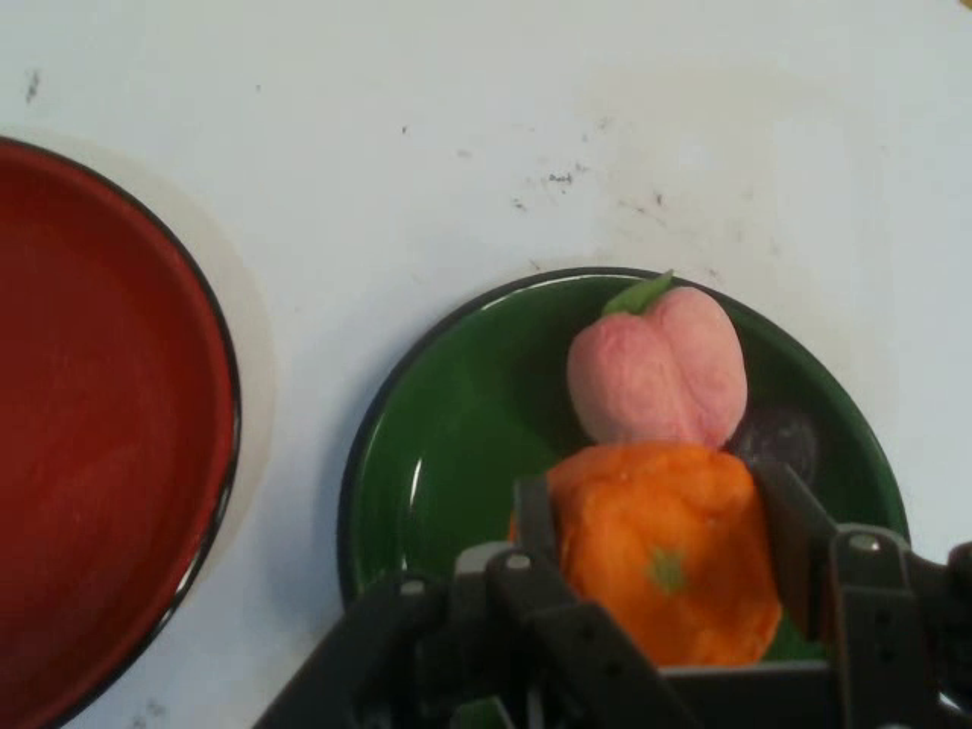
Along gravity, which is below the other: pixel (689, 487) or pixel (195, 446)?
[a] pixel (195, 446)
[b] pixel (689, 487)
a

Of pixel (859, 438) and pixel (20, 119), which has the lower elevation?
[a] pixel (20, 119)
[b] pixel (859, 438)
a

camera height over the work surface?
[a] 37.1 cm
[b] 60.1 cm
a

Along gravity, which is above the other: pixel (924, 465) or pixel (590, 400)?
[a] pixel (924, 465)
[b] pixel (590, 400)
b

